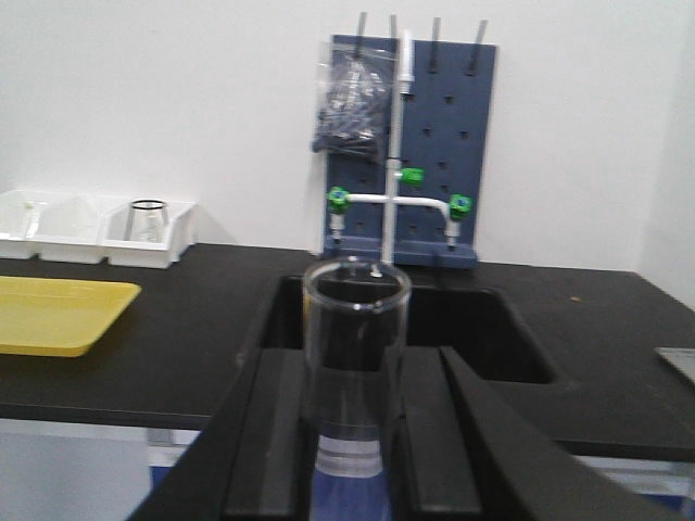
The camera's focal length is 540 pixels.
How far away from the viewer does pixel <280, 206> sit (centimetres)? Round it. 143 centimetres
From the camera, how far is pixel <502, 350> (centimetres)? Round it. 117 centimetres
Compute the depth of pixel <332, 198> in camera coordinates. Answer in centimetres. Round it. 106 centimetres
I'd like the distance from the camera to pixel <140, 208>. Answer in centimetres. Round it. 128 centimetres
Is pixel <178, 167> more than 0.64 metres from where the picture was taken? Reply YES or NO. YES
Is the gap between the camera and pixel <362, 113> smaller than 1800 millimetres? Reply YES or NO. YES
